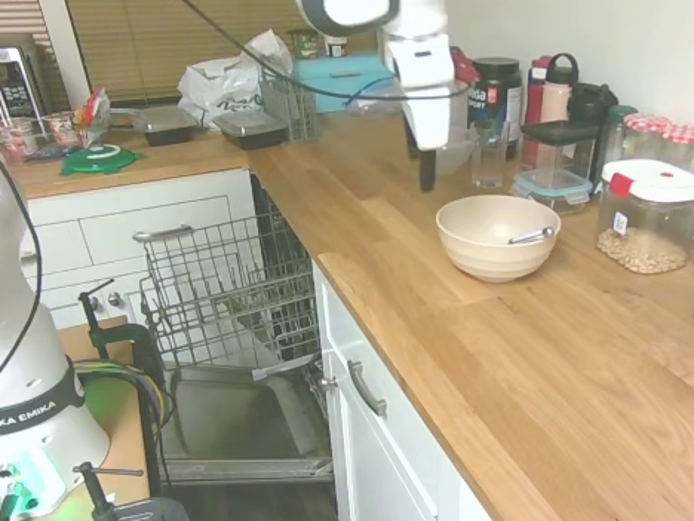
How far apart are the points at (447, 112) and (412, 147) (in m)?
0.19
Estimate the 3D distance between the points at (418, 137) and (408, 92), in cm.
5.4
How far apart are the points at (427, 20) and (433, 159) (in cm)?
17.9
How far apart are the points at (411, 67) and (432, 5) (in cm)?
7.4
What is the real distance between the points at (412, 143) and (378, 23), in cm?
24.2
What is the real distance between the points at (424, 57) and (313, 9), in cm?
13.6
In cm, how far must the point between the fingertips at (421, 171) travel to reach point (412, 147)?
4.4
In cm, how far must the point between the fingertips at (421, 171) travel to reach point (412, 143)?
4.8
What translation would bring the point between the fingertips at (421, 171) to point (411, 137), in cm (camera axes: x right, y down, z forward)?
-1.6, -5.2, 0.3
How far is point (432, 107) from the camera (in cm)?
68.0
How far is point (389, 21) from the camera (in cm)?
64.5
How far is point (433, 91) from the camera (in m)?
0.68
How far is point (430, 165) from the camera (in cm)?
78.2
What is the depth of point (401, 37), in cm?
67.5
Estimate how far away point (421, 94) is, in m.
0.68
